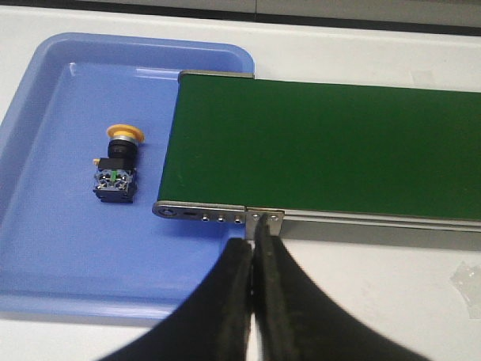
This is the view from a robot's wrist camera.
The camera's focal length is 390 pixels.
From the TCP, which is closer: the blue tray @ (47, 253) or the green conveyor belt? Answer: the green conveyor belt
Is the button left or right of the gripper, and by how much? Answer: 13.1 cm left
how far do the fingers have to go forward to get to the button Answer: roughly 27.3 cm
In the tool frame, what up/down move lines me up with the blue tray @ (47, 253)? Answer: 12.8 cm down
